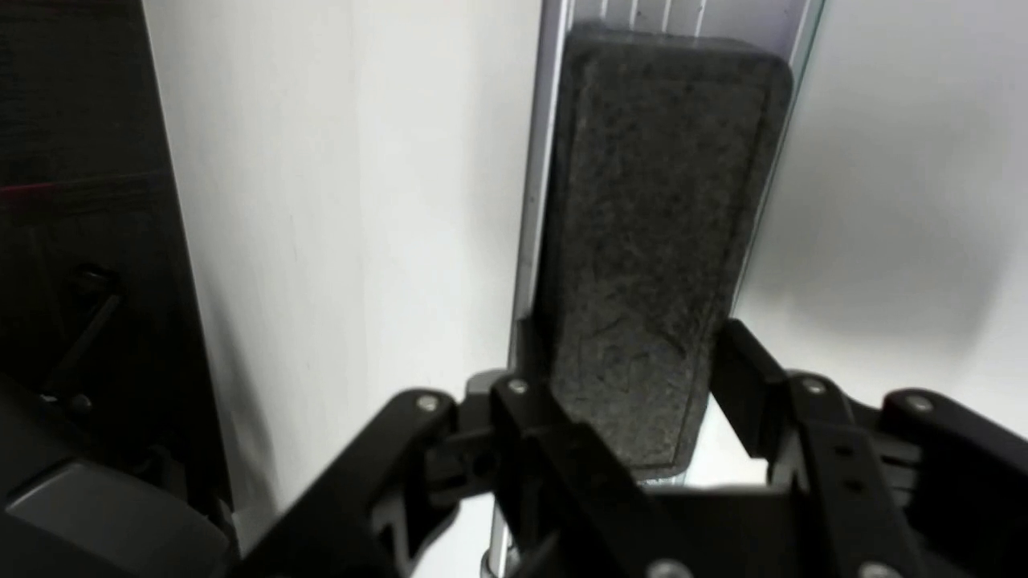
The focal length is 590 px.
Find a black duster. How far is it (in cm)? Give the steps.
Pixel: (654, 233)
Edge pixels: (546, 243), (739, 267)
Size in the image = sqrt((739 - 546)**2 + (267 - 243)**2) = 194 px
True size ~ 5.0 cm
Depth = focal length * true size / size in the image = 590 * 5.0 / 194 = 15.2 cm
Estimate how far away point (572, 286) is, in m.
0.15
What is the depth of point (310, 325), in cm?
57.6
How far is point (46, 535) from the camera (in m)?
0.56
